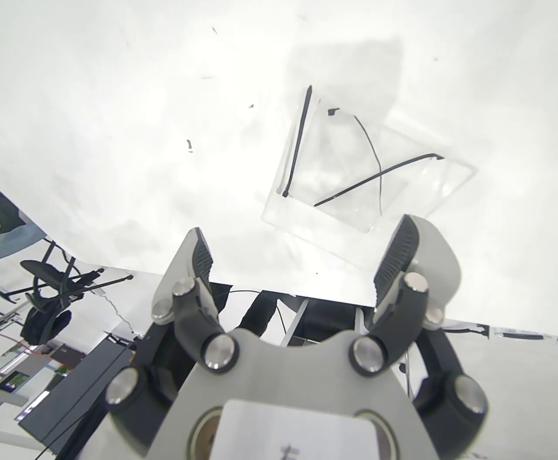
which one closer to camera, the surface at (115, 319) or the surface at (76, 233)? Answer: Going with the surface at (76, 233).
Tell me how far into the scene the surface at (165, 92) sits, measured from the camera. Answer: 16 cm, roughly.
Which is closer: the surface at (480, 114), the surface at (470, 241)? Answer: That would be the surface at (480, 114).
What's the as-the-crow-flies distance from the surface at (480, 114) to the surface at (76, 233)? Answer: roughly 58 cm
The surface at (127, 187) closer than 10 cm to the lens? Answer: No
